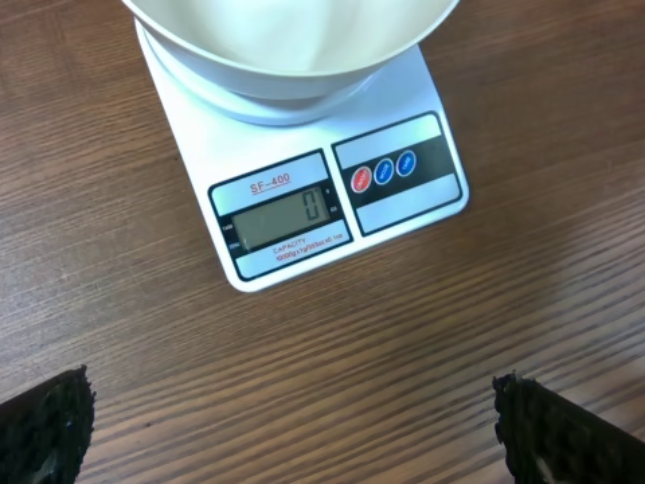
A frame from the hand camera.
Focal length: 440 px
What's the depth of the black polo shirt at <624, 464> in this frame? Not in this picture
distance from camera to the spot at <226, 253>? Approx. 23.4 centimeters
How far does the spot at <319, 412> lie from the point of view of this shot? Approx. 25.5 centimeters
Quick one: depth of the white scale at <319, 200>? Approx. 24.4 centimeters
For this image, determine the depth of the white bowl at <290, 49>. Approx. 24.0 centimeters
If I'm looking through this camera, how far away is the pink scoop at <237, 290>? No pink scoop in view
